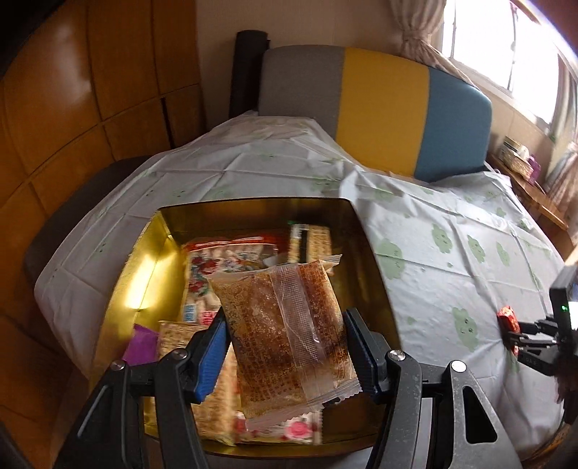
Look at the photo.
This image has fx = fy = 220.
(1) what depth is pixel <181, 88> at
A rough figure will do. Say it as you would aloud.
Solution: Ninety centimetres
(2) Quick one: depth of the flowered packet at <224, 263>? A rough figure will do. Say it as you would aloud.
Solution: Twenty-five centimetres
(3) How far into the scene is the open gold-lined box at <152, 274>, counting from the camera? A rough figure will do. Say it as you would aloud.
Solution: Twenty-six centimetres
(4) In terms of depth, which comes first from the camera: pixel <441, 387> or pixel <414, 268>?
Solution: Pixel <441, 387>
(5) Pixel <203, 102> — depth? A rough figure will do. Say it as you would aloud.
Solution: One hundred fourteen centimetres
